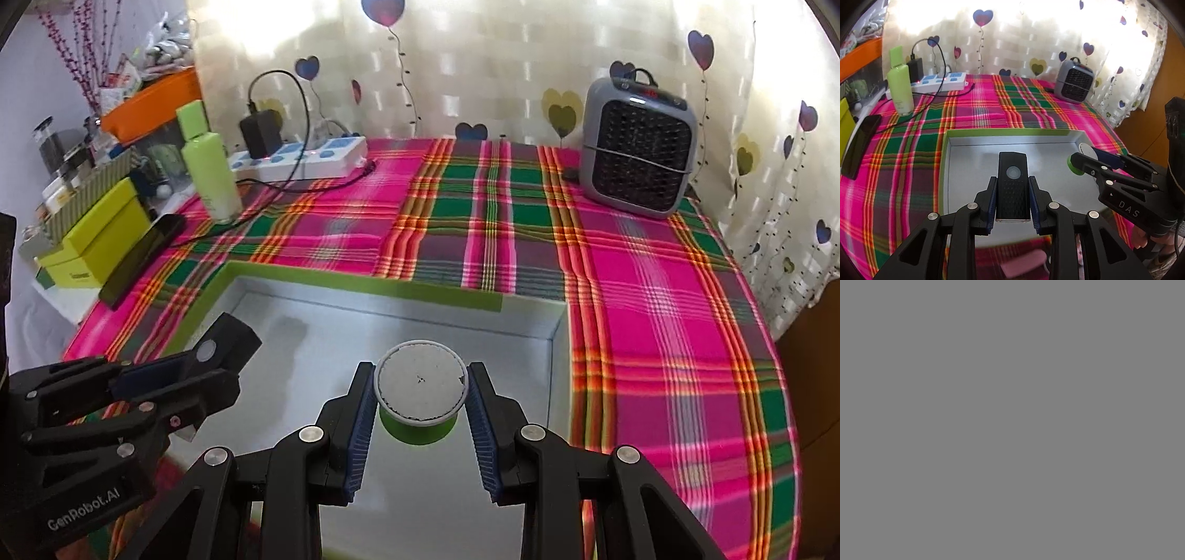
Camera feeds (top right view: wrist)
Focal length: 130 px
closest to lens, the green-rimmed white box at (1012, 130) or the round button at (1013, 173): The round button
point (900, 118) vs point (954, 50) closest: Point (900, 118)
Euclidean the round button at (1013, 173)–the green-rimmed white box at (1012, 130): 91 mm
